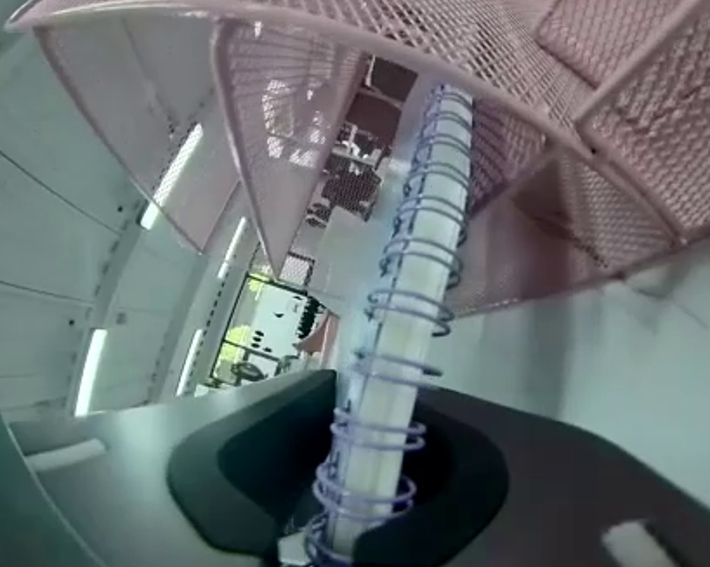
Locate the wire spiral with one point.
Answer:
[401,306]

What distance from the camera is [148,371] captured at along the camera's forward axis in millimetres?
3405

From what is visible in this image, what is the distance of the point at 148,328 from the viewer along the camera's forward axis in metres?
3.146

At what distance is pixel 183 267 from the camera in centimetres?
364.9

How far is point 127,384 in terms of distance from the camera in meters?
2.881
